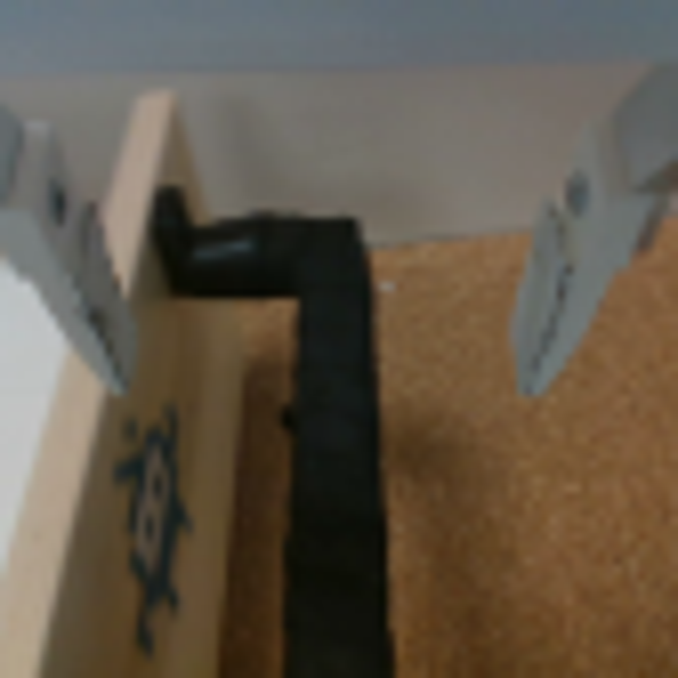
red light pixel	Not in the image.
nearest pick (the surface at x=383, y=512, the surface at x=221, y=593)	The surface at x=383, y=512.
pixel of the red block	Red block not found.
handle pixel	x=334, y=447
